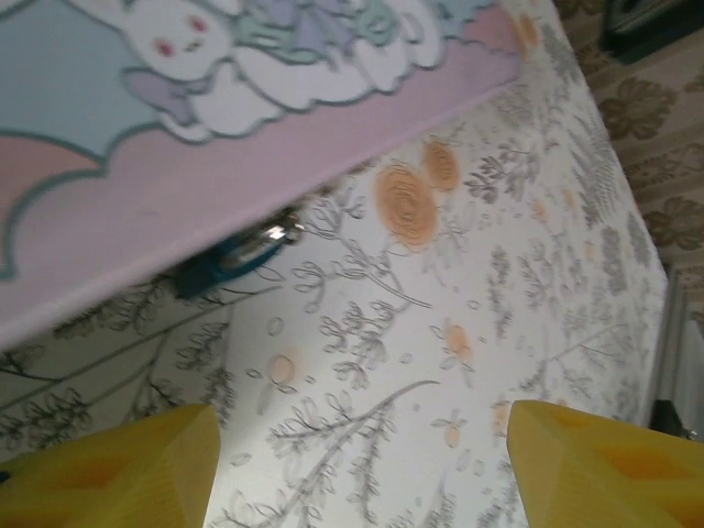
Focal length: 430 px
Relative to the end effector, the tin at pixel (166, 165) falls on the left.
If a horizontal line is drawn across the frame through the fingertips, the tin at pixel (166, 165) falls above it.
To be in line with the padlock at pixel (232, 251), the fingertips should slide 3.0 centimetres left.
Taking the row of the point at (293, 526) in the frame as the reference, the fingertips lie above it.
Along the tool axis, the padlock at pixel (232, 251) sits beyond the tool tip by 2.0 centimetres.
